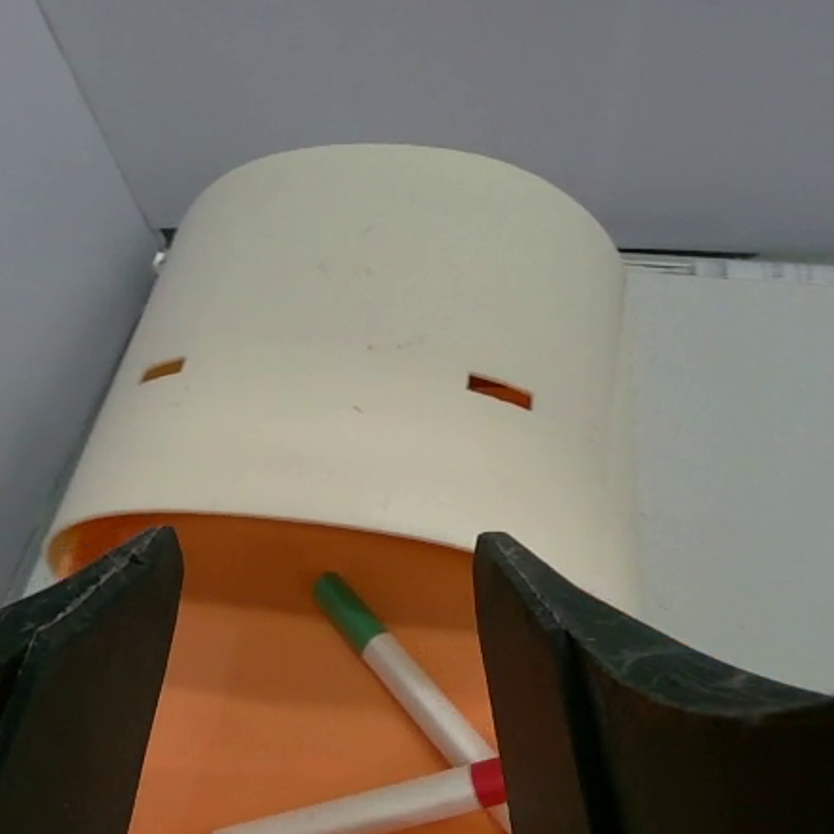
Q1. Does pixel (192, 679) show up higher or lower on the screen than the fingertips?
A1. Lower.

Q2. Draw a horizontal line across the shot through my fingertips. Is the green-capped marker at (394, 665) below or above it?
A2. Below.

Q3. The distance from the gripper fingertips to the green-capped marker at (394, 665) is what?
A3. ~11.2 cm.

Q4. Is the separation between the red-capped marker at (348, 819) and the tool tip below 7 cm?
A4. No.

